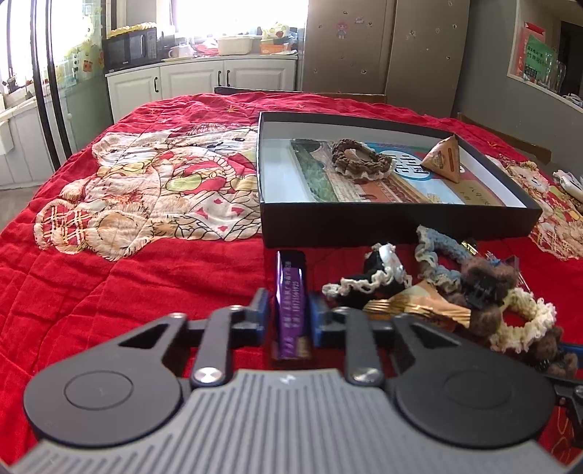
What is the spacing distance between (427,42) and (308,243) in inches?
59.75

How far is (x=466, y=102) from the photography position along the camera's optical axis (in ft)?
3.999

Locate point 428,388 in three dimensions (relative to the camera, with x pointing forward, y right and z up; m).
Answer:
(0.050, 0.033, -0.037)

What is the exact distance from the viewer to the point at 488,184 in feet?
0.996

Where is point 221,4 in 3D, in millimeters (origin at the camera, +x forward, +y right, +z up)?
(1477, -516, 1739)

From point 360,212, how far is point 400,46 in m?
1.416

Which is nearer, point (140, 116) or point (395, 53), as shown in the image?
point (140, 116)

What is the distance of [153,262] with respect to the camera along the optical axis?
185mm

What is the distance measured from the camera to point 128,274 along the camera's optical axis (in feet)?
0.572

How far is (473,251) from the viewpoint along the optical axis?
0.666 ft

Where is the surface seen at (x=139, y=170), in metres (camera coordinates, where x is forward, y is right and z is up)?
(0.288, -0.182, 0.074)

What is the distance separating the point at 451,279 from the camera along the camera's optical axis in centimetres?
17.2

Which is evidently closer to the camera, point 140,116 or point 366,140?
point 366,140

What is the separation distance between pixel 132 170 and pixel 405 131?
0.387 metres

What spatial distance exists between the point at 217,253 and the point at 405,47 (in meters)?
1.486

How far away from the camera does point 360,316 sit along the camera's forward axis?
94 millimetres

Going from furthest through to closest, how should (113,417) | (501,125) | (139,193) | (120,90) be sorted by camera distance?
(120,90) → (501,125) → (139,193) → (113,417)

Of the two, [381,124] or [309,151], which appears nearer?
[309,151]

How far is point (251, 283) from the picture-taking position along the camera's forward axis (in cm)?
17.9

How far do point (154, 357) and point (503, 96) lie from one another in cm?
159.4

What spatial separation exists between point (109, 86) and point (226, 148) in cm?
189.8

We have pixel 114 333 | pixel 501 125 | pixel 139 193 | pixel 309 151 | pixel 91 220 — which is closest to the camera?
pixel 114 333

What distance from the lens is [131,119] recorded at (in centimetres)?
43.4
